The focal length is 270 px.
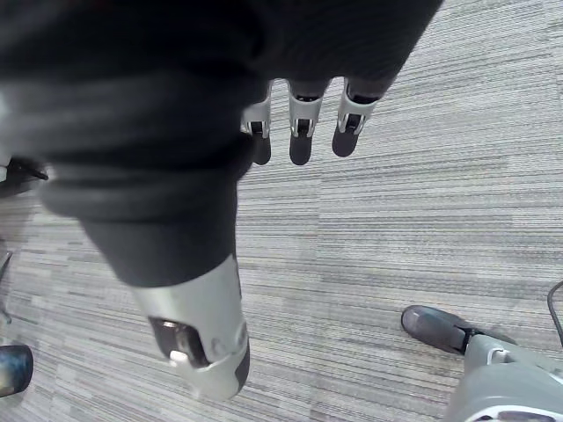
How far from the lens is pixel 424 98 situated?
613 millimetres

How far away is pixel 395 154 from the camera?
0.613 m

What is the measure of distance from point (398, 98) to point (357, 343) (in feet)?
1.881

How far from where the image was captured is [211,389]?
72 mm

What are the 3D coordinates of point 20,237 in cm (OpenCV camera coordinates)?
(-137.8, 9.1, 145.9)

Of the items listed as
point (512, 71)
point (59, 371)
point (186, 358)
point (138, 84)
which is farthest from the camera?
point (59, 371)

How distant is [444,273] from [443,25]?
58.9cm

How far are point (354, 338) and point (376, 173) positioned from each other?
37.1 cm

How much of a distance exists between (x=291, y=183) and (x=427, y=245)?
355mm

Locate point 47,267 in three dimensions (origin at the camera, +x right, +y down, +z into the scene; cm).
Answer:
(-103.7, 21.5, 123.6)

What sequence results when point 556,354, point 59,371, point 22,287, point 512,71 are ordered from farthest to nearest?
point 22,287, point 59,371, point 512,71, point 556,354

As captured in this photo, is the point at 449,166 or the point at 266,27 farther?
the point at 449,166

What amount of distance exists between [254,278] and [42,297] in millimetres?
1116

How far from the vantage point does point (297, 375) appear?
600 mm

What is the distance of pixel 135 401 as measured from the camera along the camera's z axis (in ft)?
2.601

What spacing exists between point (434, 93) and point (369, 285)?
458 millimetres

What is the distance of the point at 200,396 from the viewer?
2.289ft

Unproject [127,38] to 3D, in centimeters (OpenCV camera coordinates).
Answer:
(-1.9, -2.4, 3.5)

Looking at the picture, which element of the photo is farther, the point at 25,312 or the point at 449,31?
the point at 25,312

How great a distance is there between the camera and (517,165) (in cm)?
51.0

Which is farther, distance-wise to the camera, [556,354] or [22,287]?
[22,287]

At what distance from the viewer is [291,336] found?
62.6cm

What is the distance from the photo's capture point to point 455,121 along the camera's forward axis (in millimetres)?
573
